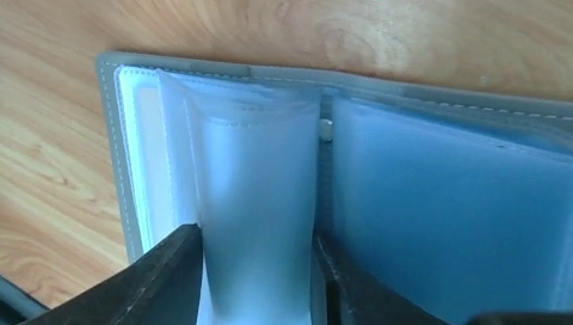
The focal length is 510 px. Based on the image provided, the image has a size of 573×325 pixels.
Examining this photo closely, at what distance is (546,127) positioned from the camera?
107 mm

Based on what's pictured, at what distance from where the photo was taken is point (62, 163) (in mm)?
200

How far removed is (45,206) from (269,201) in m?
0.133

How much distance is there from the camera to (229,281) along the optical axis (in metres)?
0.137

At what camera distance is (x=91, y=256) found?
21.3 centimetres

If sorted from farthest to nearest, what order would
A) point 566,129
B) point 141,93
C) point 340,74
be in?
1. point 141,93
2. point 340,74
3. point 566,129

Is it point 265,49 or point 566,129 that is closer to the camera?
point 566,129

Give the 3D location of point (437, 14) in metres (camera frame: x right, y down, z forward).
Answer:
(0.034, -0.033, 0.117)

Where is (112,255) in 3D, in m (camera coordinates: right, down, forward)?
(-0.071, 0.038, 0.205)

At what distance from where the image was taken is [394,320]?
80 mm

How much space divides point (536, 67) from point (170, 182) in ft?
0.357

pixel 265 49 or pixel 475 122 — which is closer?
pixel 475 122

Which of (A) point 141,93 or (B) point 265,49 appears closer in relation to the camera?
(B) point 265,49

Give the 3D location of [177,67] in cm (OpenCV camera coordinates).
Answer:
(-3.3, -2.9, 15.5)

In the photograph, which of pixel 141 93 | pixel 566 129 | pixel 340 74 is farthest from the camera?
pixel 141 93

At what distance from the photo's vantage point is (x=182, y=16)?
149mm

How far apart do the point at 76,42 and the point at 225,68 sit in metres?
0.061

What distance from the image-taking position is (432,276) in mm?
122

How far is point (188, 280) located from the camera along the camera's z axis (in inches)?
5.00

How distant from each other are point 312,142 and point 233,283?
0.044 meters

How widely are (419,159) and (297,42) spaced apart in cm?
4.5

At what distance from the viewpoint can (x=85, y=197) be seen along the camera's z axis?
0.658ft

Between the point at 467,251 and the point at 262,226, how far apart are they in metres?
0.049
